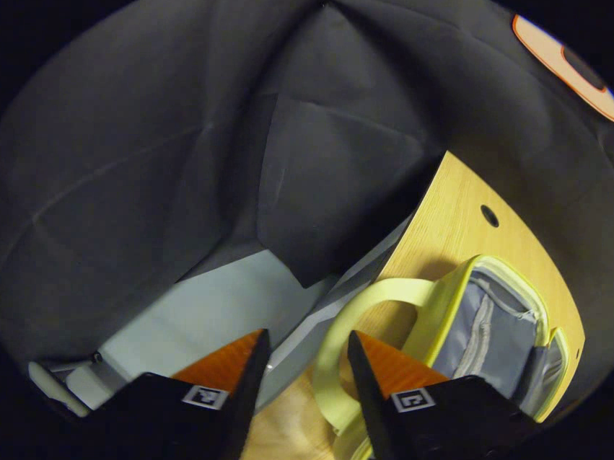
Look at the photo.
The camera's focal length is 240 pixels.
lens-to-point (127,205) distance: 0.33 metres.
point-to-point distance point (243,291)–point (281,166): 0.59 metres.
sensor-to-point (372,213) distance: 0.66 metres.
